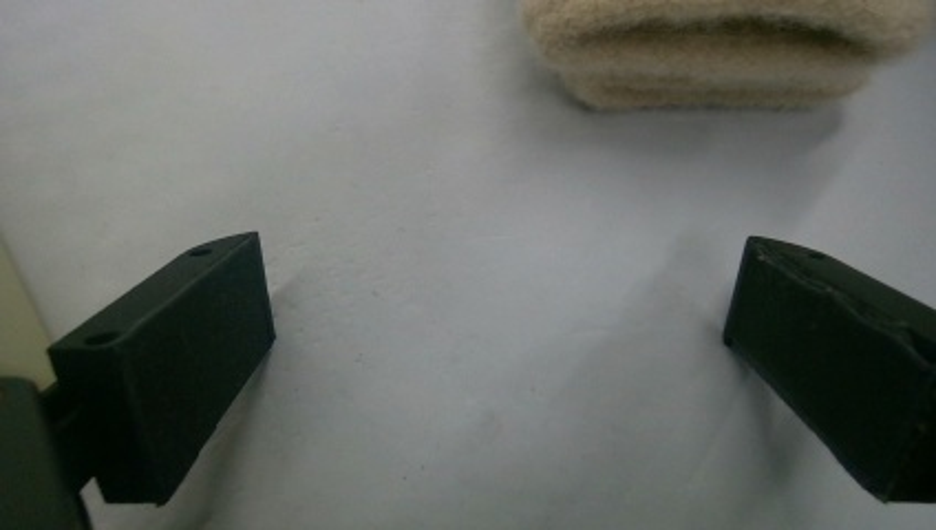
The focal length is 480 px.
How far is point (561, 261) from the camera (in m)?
0.105
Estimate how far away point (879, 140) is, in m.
0.122
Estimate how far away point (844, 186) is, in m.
0.116
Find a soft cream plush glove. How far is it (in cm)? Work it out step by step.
Position in the image: (778, 54)
Opposite edges: (541, 55), (899, 55)
Size in the image = 899 - 541 = 358 px
Real size ≈ 6.9 cm
Distance = focal length × real size / size in the image = 480 × 6.9 / 358 = 9.3 cm
